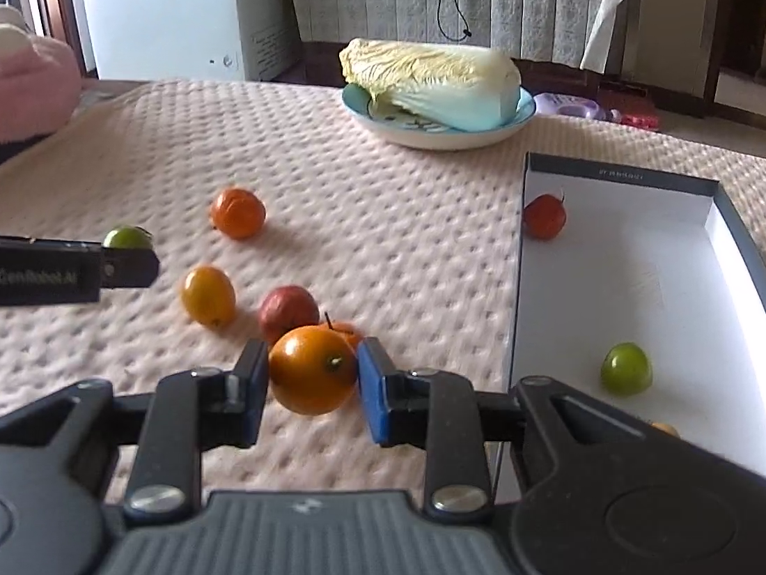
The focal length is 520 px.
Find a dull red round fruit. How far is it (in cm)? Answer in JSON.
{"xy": [289, 311], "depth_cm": 27.7}
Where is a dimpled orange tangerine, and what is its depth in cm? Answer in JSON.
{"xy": [239, 212], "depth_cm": 37.1}
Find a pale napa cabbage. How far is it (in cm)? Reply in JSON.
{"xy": [433, 85], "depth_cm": 48.2}
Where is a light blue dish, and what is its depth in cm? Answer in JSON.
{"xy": [447, 135], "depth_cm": 44.4}
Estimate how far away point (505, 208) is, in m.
0.392
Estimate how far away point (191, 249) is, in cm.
37.6
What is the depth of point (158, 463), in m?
0.064
